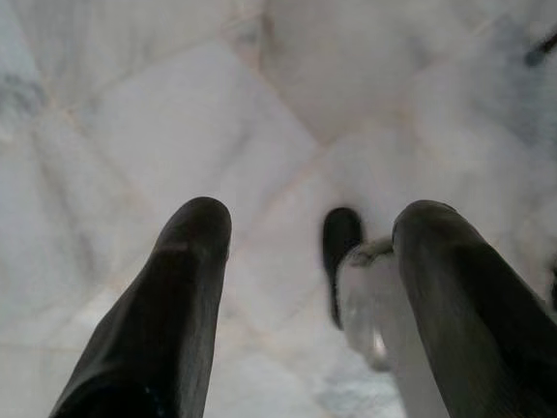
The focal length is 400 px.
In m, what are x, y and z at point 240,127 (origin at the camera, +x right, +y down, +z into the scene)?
(-0.062, -0.133, 0.631)

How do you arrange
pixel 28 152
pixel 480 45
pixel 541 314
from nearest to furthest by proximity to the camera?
pixel 541 314 < pixel 480 45 < pixel 28 152

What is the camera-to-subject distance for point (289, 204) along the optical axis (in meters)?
0.628

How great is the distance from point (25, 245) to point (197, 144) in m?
0.347

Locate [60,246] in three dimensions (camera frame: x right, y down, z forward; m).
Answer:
(-0.370, 0.063, 0.667)

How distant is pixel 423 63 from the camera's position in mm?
603

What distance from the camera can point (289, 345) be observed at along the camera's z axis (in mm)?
638

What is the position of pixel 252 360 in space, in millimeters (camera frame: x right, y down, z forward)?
(-42, 247, 643)

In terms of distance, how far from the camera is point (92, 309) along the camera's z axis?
2.186 ft

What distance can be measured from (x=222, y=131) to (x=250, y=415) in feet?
1.541

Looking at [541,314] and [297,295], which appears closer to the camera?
[541,314]

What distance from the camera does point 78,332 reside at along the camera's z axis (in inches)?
26.42

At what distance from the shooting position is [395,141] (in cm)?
61.1

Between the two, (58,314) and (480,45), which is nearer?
(480,45)

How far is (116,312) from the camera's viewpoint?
0.205 ft

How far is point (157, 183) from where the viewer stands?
0.645 m

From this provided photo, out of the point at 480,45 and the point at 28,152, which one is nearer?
the point at 480,45

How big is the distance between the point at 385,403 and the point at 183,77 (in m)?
0.623

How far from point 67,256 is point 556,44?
82.5cm

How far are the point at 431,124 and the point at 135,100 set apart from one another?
478 millimetres

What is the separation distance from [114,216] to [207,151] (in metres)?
0.190

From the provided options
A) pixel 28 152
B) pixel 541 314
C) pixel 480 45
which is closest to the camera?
pixel 541 314

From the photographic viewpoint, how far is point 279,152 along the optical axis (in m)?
0.627
